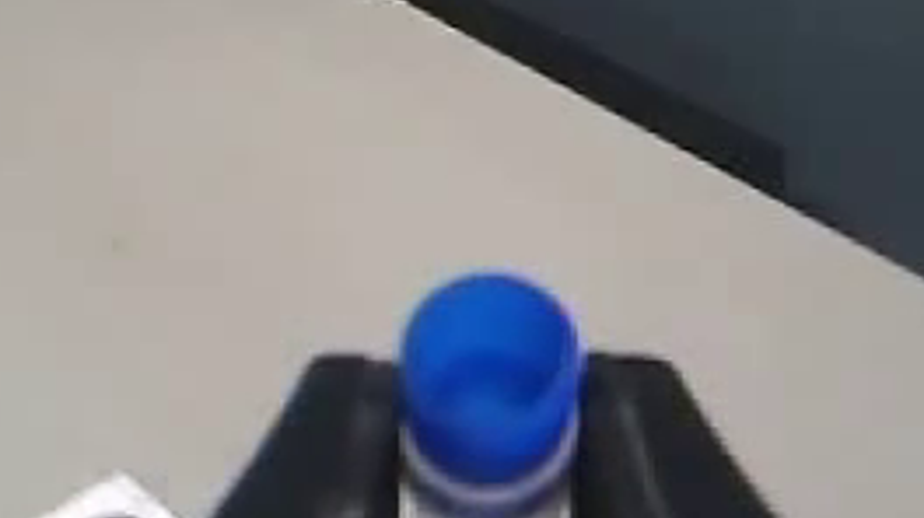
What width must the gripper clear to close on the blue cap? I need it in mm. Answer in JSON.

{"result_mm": 11}

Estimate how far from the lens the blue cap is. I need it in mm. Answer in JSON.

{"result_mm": 111}

